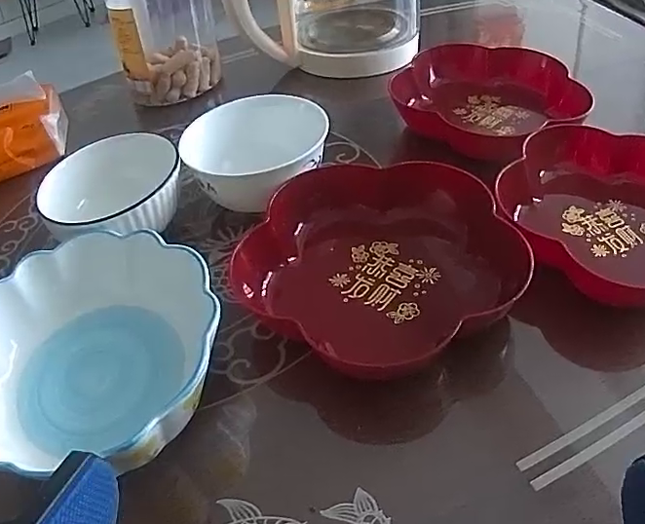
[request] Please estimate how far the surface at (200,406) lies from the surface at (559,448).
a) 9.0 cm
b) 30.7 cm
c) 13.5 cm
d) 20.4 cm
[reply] d) 20.4 cm
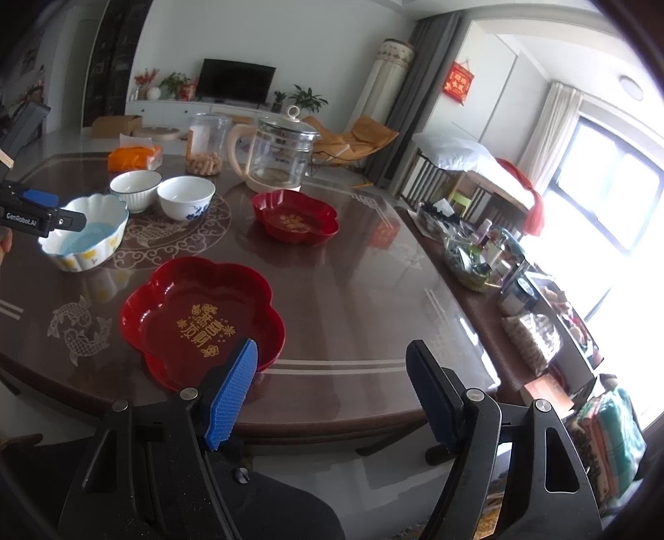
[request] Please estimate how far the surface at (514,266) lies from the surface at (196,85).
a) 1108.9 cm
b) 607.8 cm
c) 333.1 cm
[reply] c) 333.1 cm
